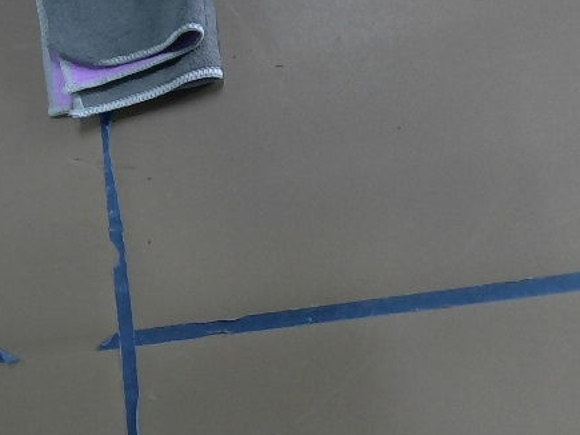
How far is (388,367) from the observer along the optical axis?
1.190 ft

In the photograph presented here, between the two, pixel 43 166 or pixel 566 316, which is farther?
pixel 43 166

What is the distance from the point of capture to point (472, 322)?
1.182 feet

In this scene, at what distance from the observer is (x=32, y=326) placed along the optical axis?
0.388m

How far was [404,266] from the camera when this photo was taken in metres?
0.367

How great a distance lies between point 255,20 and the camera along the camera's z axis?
0.391 m

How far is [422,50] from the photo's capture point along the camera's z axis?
378 millimetres

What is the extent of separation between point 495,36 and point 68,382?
0.336m

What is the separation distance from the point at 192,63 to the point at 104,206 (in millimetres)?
108

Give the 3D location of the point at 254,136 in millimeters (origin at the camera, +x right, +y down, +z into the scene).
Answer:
(-23, -51, 384)

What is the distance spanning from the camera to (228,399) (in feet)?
1.216

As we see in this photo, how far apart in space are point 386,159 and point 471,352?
0.120 m

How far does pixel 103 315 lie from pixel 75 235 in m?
0.055

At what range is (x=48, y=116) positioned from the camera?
400 millimetres

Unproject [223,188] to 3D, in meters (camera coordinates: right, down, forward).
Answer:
(-0.042, -0.018, 0.383)

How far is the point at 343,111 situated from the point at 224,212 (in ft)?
0.316

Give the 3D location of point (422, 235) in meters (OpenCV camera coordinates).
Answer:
(0.076, 0.010, 0.368)

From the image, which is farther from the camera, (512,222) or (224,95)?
(224,95)

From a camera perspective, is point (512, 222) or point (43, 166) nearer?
point (512, 222)

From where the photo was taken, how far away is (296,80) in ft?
1.262

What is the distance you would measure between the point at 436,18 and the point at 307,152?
0.373 ft
